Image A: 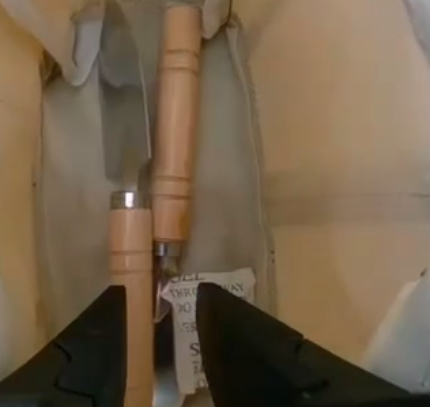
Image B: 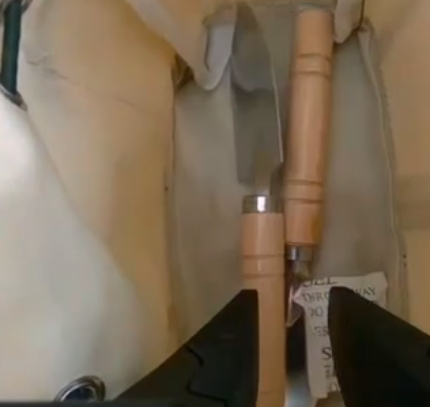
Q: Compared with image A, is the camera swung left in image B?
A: yes
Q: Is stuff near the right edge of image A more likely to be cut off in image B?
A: yes
